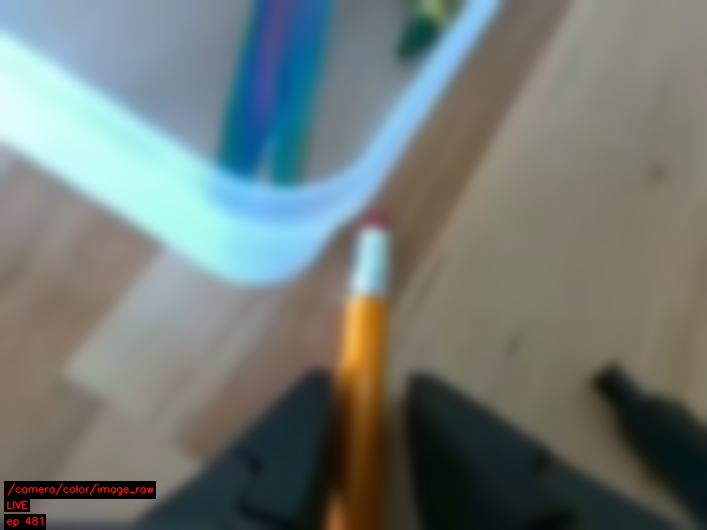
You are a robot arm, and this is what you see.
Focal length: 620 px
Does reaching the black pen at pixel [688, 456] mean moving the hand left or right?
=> Relative to the gripper, the black pen at pixel [688, 456] is on the right.
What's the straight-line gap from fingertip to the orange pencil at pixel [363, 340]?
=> The orange pencil at pixel [363, 340] lies roughly 0.02 m from the fingertips.
